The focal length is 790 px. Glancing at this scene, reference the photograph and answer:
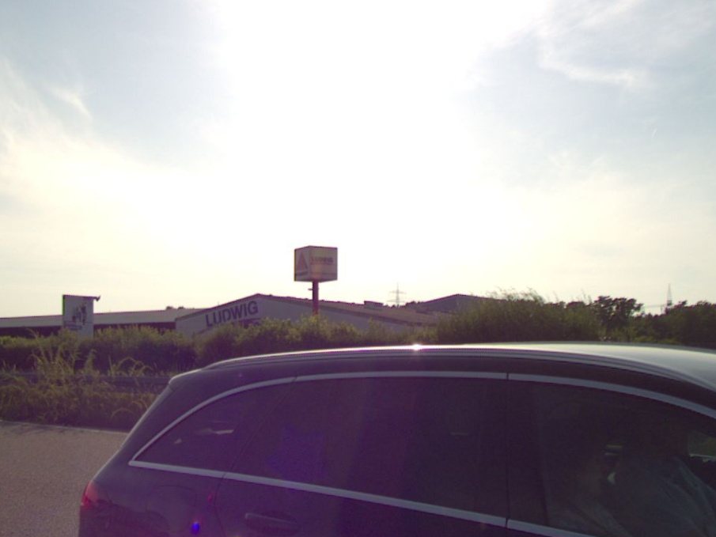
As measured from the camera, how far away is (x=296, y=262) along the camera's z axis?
50.3 meters

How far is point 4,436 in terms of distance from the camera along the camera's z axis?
38.5 ft

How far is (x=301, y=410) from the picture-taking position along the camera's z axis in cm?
378

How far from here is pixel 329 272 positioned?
49.9 metres

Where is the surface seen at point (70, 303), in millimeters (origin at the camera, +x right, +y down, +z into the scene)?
(-25055, 2822, 66179)

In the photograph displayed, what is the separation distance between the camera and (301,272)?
1954 inches

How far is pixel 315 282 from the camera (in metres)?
49.8

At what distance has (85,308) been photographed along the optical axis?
67.6 meters

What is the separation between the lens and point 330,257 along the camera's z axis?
50.0 meters

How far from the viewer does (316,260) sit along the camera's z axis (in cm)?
4938
